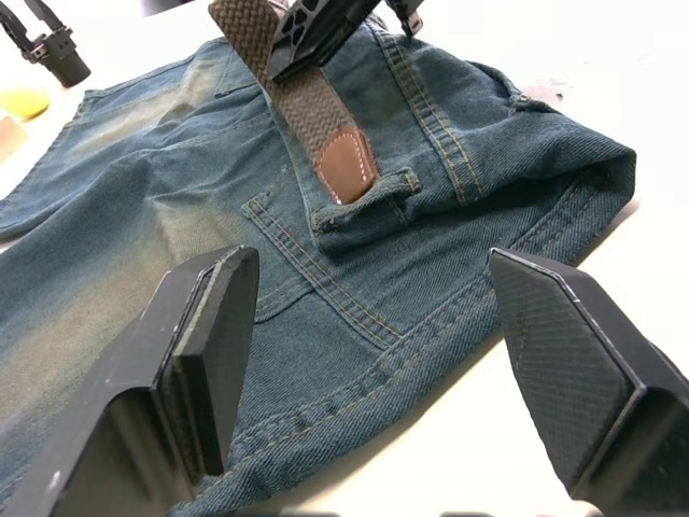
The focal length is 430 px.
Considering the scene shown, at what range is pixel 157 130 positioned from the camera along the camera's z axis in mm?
376

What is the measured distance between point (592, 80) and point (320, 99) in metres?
0.15

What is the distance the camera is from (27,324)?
0.25 metres

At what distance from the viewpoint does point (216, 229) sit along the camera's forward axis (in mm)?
247

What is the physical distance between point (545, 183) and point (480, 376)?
0.318ft

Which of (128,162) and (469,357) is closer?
(469,357)

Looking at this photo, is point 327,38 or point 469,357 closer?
point 469,357

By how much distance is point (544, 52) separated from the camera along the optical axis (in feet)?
0.87

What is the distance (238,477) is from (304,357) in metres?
0.05

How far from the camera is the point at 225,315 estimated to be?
73 millimetres

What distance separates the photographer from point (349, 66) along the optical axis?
0.27 metres

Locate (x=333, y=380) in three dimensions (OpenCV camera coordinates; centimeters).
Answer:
(-0.3, 4.6, 15.7)

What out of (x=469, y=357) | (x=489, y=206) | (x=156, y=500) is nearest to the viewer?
(x=156, y=500)

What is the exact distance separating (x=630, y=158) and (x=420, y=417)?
13.6 centimetres

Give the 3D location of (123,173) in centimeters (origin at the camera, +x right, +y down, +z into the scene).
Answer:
(-15.9, -6.1, 30.5)

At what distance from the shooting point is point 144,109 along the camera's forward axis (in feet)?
1.44

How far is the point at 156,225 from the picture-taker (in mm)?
273

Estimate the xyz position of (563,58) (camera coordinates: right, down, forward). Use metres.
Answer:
(0.135, -0.121, 0.253)

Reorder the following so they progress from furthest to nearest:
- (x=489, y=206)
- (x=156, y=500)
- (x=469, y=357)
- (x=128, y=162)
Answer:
(x=128, y=162) → (x=489, y=206) → (x=469, y=357) → (x=156, y=500)

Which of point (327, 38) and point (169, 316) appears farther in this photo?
point (327, 38)

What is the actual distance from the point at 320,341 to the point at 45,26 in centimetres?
73.1

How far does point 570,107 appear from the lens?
221 millimetres

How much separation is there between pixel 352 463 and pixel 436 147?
0.14 m
